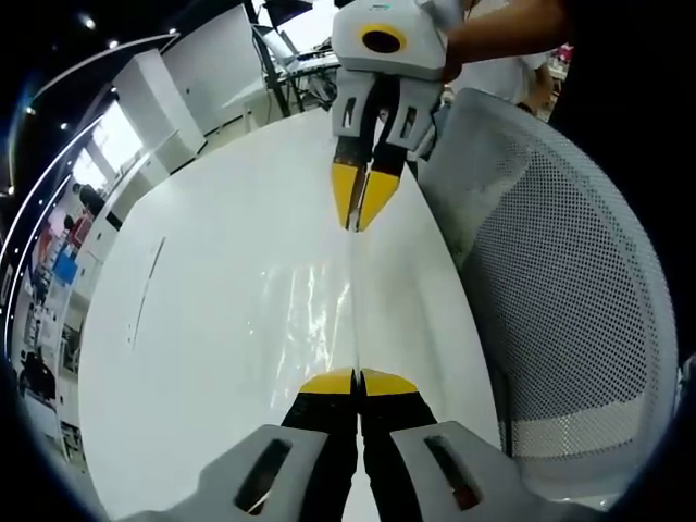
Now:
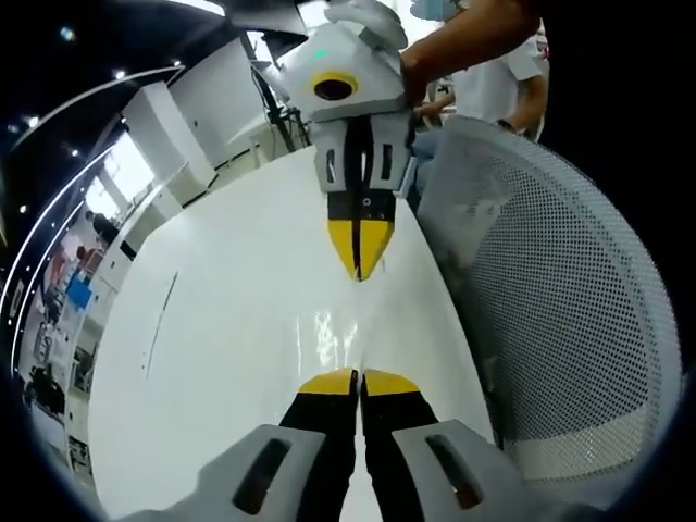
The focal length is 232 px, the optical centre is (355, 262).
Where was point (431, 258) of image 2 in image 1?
[434, 229]
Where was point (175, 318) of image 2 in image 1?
[162, 286]
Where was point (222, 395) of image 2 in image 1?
[212, 368]
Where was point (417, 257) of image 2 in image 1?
[420, 227]
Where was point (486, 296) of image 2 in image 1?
[490, 271]
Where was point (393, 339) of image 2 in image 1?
[395, 309]
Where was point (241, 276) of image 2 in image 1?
[233, 241]
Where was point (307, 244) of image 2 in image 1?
[304, 208]
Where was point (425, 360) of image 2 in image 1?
[429, 332]
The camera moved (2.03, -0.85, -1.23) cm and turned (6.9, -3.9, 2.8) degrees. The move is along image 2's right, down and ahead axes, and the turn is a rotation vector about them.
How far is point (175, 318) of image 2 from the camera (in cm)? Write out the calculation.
Match in image 1: (162, 286)
Lens distortion: too large to triangulate
Depth by eye ≈ 36.9 cm
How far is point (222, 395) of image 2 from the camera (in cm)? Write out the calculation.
Match in image 1: (212, 368)
Lens distortion: too large to triangulate
Depth by eye ≈ 24.1 cm
